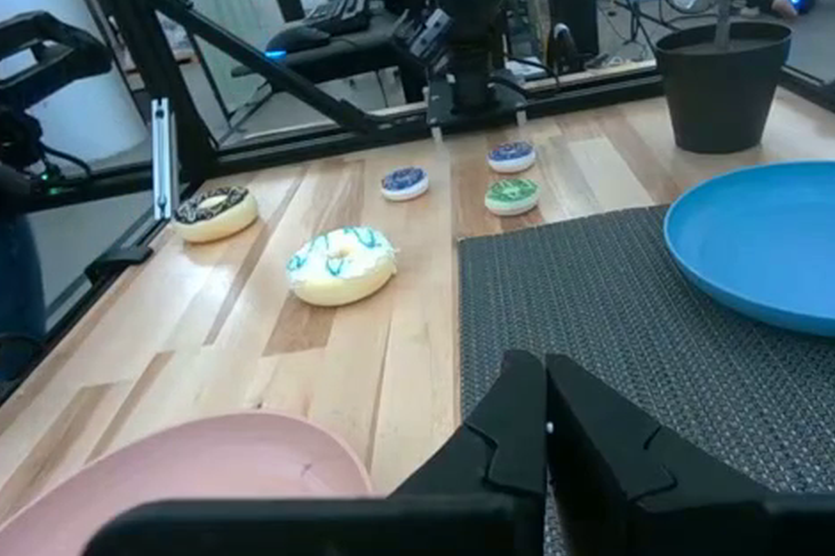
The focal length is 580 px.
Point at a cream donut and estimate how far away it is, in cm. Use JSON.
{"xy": [340, 265], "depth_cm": 42.7}
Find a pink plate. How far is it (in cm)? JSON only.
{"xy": [258, 455], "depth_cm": 30.1}
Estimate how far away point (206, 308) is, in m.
0.466
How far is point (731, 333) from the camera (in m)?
0.340
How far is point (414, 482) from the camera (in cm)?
6.2
